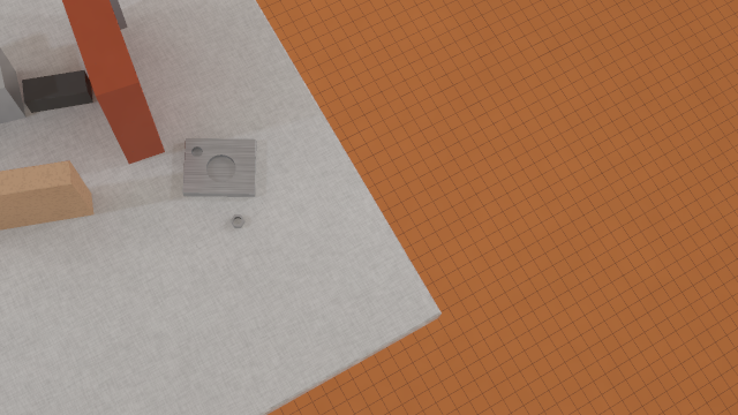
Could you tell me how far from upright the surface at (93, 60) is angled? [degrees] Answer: 90
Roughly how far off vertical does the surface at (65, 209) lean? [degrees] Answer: 0
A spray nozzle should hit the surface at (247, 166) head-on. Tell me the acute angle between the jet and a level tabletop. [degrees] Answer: 90
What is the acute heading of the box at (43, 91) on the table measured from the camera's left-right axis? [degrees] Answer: 13
